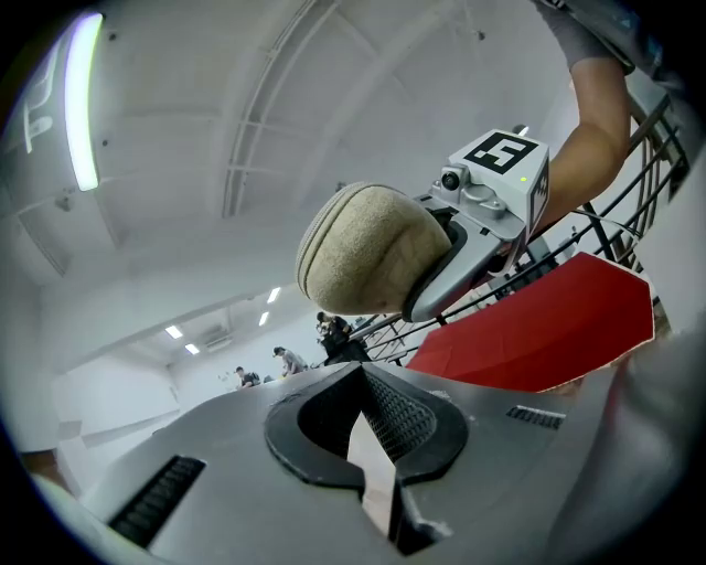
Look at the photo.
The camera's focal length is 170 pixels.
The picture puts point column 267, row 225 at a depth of 9.6 feet.
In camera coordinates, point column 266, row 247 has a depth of 9.0 feet.
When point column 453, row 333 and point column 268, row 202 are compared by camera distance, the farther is point column 268, row 202.
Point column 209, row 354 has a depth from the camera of 17.1 feet.
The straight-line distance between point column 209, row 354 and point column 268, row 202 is 22.4 feet.
